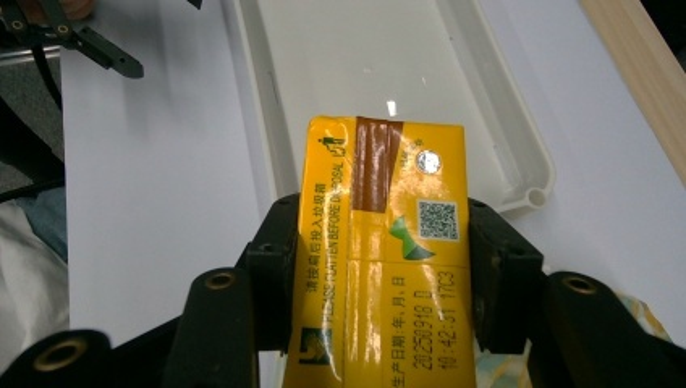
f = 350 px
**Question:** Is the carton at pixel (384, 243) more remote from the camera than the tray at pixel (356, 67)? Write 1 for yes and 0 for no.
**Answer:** 0

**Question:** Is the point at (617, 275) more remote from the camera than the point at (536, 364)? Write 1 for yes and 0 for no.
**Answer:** 1

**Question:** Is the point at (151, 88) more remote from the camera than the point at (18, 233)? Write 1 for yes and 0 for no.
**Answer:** 0

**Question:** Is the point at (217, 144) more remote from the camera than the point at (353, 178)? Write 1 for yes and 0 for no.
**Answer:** 1

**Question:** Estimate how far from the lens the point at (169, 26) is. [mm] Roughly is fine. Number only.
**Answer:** 339

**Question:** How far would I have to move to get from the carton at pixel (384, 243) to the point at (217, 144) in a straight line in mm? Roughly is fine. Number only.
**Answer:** 252

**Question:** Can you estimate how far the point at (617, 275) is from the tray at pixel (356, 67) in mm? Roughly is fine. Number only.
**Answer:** 278

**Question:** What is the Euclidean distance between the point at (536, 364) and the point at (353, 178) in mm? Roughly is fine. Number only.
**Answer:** 56

